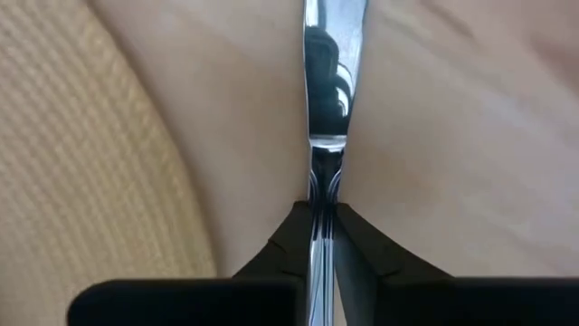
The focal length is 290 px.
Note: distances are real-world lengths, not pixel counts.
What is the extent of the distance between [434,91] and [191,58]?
6.9 cm

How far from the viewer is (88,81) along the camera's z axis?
0.078 metres

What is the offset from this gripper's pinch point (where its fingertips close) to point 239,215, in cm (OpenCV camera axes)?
(-2.7, -0.2, -1.4)

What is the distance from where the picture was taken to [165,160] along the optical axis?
8.7 centimetres

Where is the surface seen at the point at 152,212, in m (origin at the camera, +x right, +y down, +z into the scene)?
(-0.044, 0.015, 0.092)

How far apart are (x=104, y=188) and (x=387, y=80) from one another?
0.090 m

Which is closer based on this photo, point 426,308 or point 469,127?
point 426,308

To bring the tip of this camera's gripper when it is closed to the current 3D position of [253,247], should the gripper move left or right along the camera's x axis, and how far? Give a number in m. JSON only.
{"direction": "left", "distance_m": 0.023}

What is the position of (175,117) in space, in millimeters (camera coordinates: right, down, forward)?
(-33, -14, 83)

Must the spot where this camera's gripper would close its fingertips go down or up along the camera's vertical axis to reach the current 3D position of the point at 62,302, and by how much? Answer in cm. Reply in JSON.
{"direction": "down", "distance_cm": 3.0}

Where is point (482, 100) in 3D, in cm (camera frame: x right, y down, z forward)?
(5.7, -1.9, 8.6)

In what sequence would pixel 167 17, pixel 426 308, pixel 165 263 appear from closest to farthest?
pixel 426 308 → pixel 167 17 → pixel 165 263

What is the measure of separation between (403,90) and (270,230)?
60mm

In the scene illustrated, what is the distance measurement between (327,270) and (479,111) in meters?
0.070

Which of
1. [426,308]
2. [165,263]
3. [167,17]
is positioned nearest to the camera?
[426,308]

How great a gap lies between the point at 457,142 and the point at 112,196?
108mm

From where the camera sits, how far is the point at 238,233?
0.098 m

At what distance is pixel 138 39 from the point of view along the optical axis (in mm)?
76

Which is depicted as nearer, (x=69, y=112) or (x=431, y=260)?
(x=69, y=112)

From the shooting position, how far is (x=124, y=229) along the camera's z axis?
0.307 ft

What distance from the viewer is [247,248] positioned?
0.100 metres

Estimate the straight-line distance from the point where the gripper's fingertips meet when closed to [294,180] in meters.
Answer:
0.024

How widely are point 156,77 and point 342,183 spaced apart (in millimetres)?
62

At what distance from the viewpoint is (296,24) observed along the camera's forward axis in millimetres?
77

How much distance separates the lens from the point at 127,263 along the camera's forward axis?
0.322 ft

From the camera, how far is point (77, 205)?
0.090 m

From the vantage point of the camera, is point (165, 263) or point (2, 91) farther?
point (165, 263)
